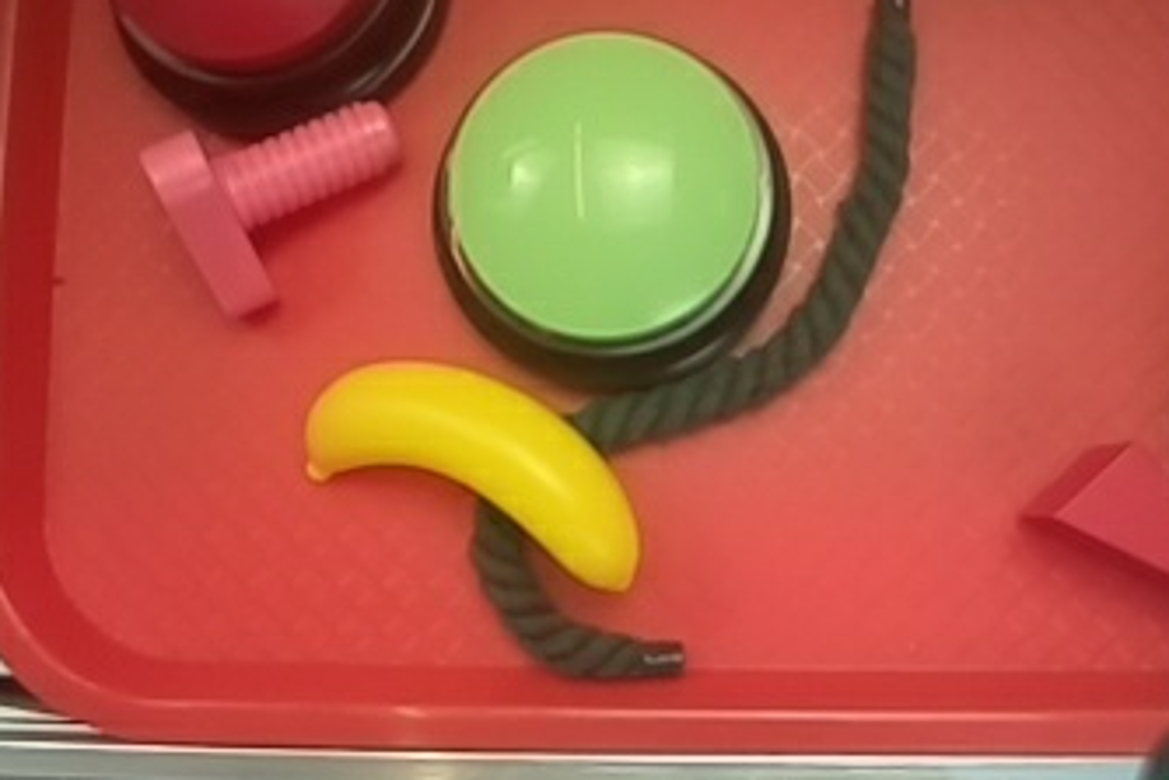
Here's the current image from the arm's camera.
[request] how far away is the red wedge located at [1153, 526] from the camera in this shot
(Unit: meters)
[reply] approximately 0.268 meters
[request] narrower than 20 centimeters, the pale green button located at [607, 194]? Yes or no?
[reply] yes
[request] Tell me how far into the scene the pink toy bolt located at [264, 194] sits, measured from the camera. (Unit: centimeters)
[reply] approximately 26.7 centimeters
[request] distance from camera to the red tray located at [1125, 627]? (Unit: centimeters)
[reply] approximately 28.2 centimeters
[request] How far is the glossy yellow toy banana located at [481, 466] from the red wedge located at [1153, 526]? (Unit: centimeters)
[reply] approximately 15.6 centimeters
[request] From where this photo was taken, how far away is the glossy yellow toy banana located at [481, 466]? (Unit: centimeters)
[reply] approximately 26.0 centimeters
